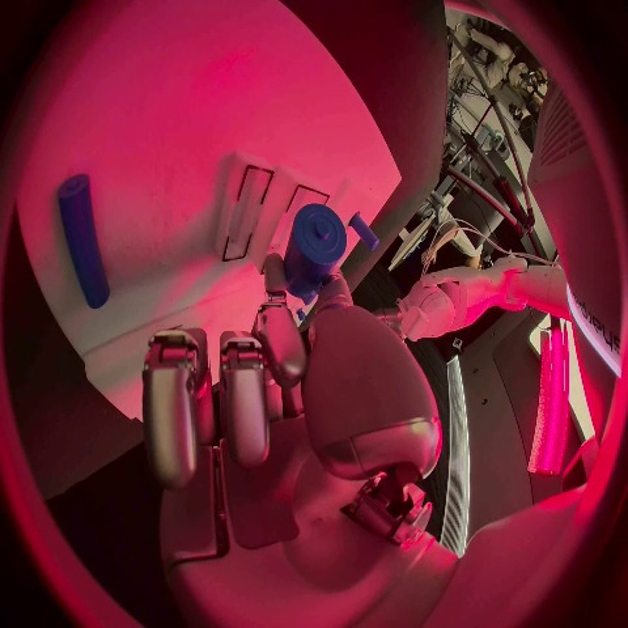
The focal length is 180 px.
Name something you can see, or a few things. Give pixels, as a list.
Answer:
- blue cylinder (83,238)

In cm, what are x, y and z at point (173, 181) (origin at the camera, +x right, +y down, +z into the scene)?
(-6.6, -5.1, 6.1)

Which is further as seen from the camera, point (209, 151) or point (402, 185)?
point (402, 185)

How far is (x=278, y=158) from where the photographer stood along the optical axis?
0.311 ft

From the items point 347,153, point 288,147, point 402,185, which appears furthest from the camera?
point 402,185

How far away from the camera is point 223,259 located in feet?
0.357

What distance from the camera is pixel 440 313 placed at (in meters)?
0.313

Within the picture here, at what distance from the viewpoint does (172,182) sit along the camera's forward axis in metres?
0.061

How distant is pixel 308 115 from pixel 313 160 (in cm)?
3.1

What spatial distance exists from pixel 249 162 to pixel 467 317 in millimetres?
474

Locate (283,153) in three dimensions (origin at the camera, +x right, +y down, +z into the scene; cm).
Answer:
(-1.7, -8.2, 9.4)

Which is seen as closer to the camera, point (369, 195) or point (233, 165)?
point (233, 165)

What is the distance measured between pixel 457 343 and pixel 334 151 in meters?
3.069

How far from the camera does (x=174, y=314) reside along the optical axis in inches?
4.73

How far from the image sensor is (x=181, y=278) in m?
0.104

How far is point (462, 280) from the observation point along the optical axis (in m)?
0.304

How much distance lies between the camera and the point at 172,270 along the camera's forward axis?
0.093 m

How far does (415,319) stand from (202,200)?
36.5 centimetres
